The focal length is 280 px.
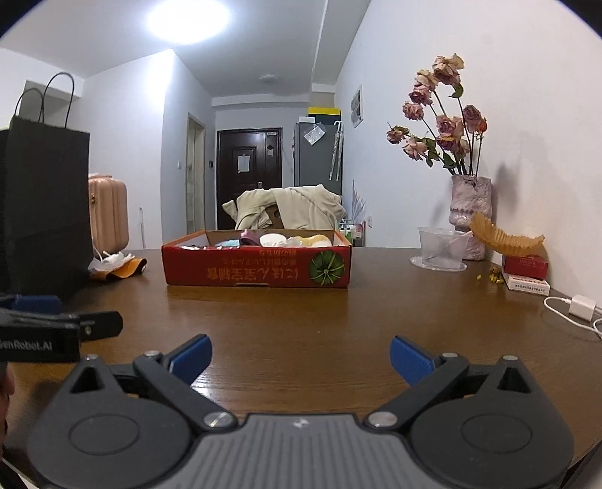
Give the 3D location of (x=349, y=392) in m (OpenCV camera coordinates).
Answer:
(0.038, 0.098, 0.209)

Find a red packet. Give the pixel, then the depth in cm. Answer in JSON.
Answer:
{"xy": [525, 268], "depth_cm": 43.7}

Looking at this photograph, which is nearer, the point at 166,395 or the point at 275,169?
the point at 166,395

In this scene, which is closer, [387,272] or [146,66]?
[387,272]

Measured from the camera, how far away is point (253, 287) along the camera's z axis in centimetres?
46.0

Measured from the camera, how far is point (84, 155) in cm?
41.6

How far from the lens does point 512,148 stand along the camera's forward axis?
1.759ft

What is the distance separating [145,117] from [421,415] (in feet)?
10.88

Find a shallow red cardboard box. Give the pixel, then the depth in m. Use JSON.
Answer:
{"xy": [256, 266], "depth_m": 0.452}

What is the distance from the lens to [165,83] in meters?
2.24

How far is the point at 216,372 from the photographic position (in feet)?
0.76

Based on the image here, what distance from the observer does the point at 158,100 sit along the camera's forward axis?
7.520 feet

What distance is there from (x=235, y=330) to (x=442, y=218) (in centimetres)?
96.4

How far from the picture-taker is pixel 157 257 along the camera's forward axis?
0.69 m

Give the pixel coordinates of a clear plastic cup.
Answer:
(438, 249)

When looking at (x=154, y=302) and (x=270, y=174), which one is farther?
(x=270, y=174)

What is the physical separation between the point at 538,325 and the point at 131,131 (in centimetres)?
342.3

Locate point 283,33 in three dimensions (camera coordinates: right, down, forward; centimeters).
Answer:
(-19.6, -251.9, 214.7)

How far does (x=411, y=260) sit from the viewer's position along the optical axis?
64.7 centimetres

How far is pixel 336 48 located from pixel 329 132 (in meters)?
1.03
